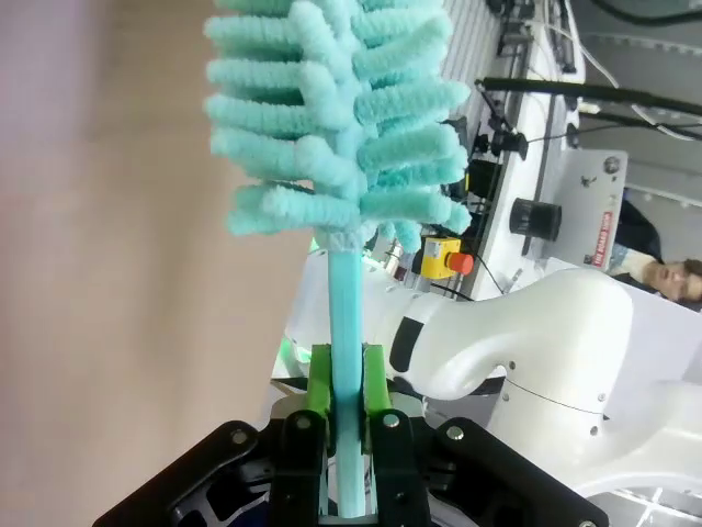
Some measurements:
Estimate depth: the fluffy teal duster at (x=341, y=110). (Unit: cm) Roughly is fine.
9
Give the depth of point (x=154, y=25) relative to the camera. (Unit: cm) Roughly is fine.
18
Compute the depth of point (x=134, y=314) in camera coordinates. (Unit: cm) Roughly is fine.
23
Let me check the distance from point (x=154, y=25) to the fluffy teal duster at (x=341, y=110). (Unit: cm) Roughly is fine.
18
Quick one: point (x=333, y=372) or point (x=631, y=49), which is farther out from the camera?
point (x=631, y=49)
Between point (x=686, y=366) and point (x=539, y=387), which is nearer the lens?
point (x=539, y=387)
